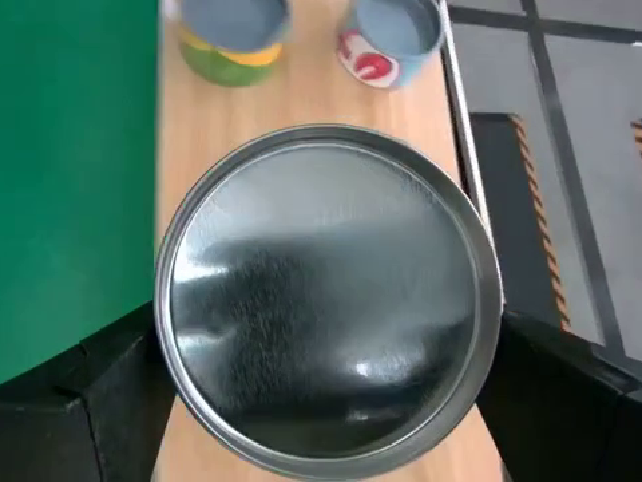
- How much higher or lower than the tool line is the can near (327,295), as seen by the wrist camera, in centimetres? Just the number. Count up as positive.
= 1.6
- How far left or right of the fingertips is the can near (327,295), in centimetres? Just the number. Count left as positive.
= 0.3
